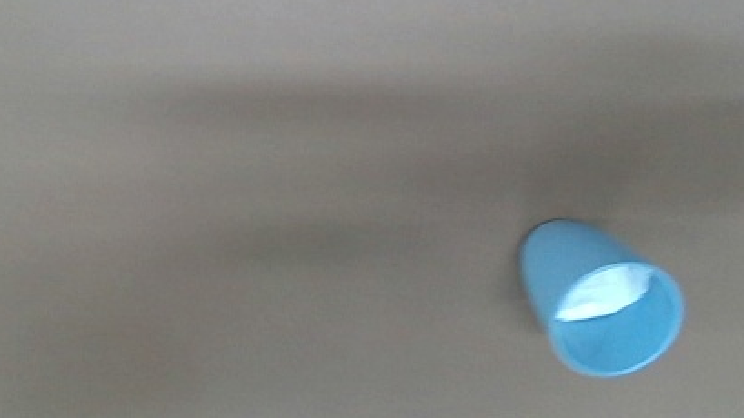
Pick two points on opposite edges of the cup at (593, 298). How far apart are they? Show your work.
Actual size: about 7.8 cm
Opposite edges: (557, 352), (628, 248)
Size in the image = sqrt((628 - 557)^2 + (352 - 248)^2) = 126 px
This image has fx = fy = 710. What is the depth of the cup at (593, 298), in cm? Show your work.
Distance from the camera = focal length * actual size / size in the image = 710 * 7.8 / 126 = 44.0 cm
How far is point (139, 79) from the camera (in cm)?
48.1
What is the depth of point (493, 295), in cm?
53.8
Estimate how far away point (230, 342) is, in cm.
54.9
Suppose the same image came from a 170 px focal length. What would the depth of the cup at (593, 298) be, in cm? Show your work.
Distance from the camera = focal length * actual size / size in the image = 170 * 7.8 / 126 = 10.5 cm
